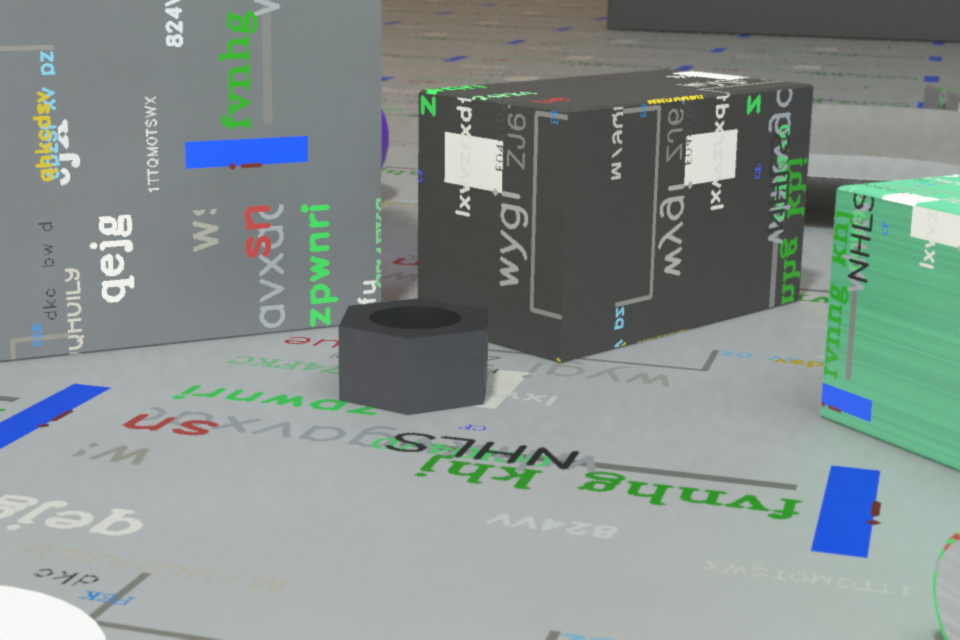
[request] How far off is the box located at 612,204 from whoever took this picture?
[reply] Approx. 46.0cm
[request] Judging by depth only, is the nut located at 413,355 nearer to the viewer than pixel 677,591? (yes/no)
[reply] No
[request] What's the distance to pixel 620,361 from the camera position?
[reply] Approx. 46.2cm
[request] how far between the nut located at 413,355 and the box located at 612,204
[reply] Approx. 8.8cm
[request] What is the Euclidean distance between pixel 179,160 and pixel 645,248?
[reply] Approx. 13.9cm
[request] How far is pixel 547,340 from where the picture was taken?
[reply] Approx. 46.0cm
